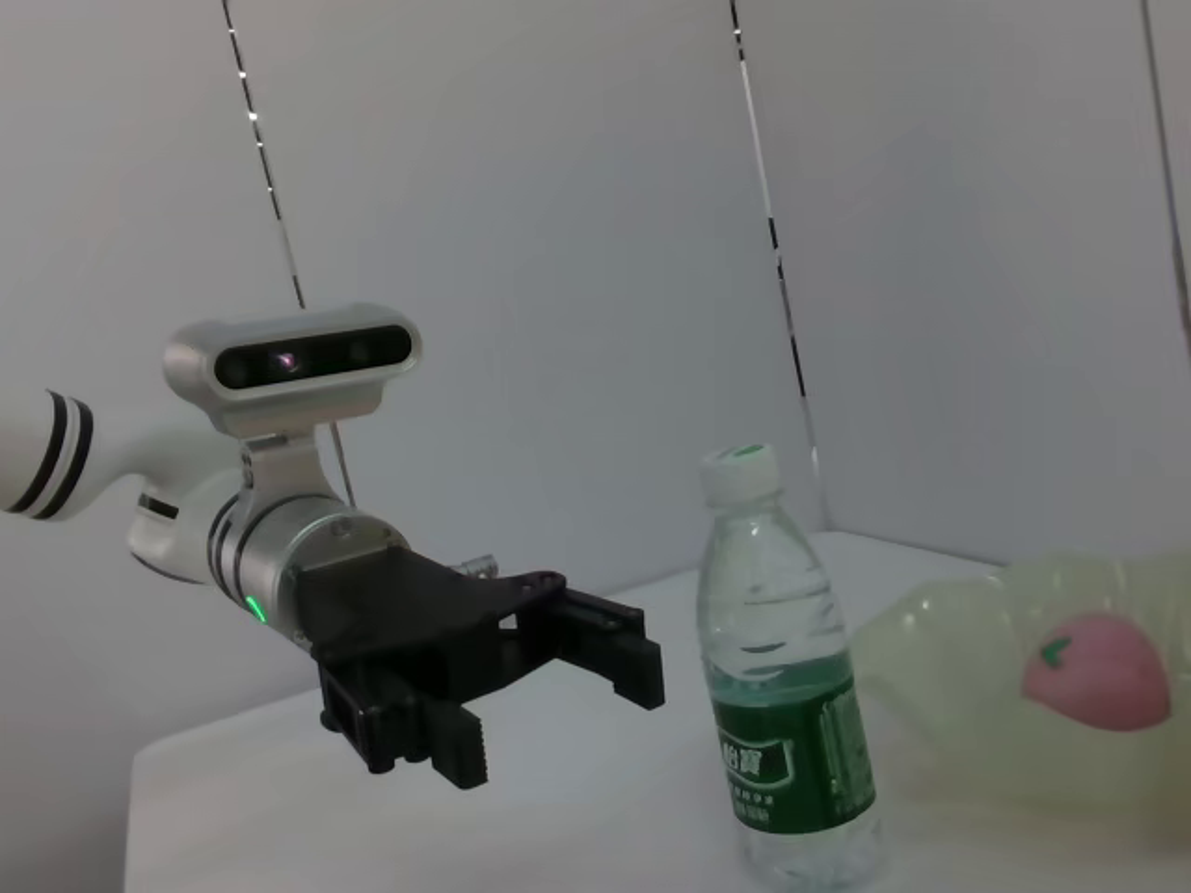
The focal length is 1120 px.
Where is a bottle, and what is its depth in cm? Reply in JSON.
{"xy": [791, 707], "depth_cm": 43.6}
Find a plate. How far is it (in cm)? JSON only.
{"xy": [940, 652], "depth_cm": 57.6}
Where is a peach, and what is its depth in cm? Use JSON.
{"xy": [1098, 676], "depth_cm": 50.8}
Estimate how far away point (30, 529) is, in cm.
78.6
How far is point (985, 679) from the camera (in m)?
0.57
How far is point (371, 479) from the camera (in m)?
0.86
